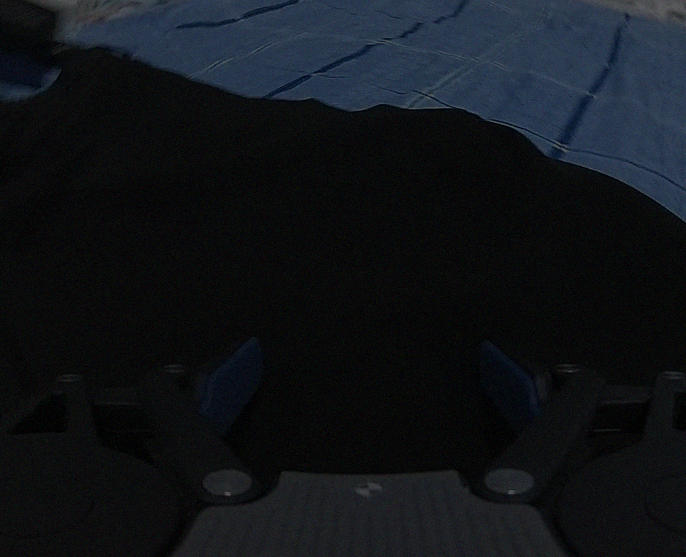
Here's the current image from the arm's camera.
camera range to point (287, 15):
54.7 cm.
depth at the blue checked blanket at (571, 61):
39.9 cm.
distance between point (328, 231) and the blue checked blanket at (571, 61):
35.2 cm.
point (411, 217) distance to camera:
20.8 cm.
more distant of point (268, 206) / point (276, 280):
Point (268, 206).
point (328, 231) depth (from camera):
20.8 cm.
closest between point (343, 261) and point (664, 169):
Point (343, 261).
